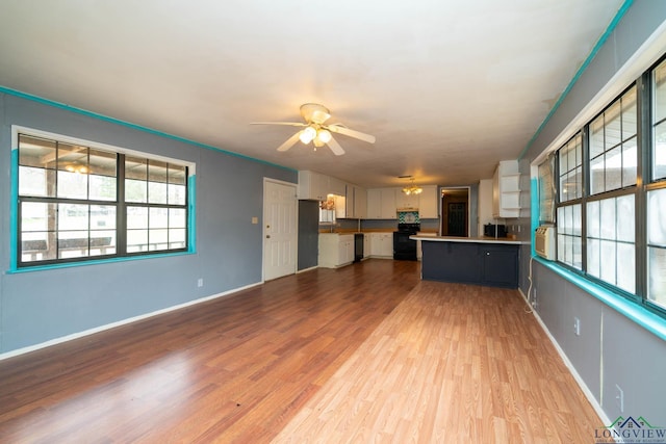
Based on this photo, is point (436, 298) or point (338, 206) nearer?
point (436, 298)

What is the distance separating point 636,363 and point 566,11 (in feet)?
6.09

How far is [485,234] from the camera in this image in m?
6.56

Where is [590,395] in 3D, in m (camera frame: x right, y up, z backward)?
(1.73, -1.17, -1.91)

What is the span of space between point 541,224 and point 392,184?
4984 mm

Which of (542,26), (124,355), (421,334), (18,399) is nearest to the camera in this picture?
(542,26)

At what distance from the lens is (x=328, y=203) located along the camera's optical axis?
26.5 ft

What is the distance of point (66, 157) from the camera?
9.70 feet

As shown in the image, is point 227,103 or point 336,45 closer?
point 336,45

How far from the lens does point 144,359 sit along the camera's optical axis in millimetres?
2516

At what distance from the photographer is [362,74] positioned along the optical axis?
2197mm

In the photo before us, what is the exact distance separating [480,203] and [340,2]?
279 inches

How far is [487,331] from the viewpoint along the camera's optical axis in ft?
10.3

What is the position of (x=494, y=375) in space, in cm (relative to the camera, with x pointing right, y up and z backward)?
(127, -121, -224)

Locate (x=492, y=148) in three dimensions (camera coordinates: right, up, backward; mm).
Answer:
(2449, 1133, -4367)

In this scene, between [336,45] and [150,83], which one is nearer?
[336,45]

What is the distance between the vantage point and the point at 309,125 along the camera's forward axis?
269 cm

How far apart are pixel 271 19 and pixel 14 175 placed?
279 centimetres

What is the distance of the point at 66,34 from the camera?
177cm

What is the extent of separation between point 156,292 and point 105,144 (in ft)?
6.16

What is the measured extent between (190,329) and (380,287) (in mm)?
3192

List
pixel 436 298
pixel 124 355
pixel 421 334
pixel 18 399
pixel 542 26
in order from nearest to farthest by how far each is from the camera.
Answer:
pixel 542 26 → pixel 18 399 → pixel 124 355 → pixel 421 334 → pixel 436 298

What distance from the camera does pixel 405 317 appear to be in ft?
11.8
